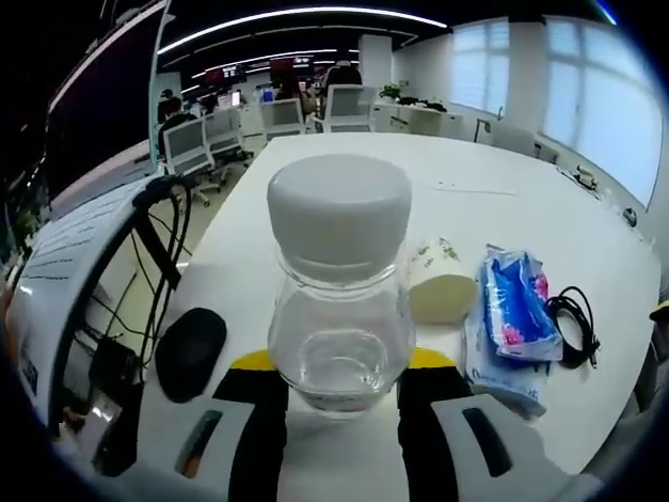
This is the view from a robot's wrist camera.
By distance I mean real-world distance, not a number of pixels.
The estimated distance from pixel (x=220, y=318) to pixel (x=205, y=410) is 0.16 m.
Pixel (x=284, y=229) is at a depth of 0.05 m.
The nearer to the camera, of pixel (x=217, y=79) and pixel (x=205, y=410), is pixel (x=205, y=410).
The z-distance from the camera to pixel (x=165, y=210) is 2.05 m.
